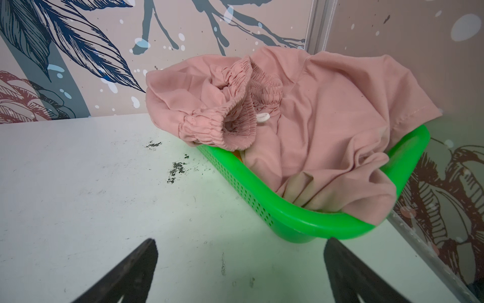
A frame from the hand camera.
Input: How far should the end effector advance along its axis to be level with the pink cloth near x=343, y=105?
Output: Approx. 15.0 centimeters.
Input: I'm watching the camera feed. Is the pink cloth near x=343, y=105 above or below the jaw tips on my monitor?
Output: Above.
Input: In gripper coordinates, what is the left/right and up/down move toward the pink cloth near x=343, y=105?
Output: Right 13.1 centimeters, then up 3.7 centimeters.
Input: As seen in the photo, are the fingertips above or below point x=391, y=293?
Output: Above.
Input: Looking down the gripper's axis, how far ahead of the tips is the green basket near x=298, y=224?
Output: Approx. 2.2 centimeters.
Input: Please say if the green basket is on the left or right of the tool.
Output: Right.
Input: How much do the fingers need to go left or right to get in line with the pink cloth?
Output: Right 13.1 centimeters.
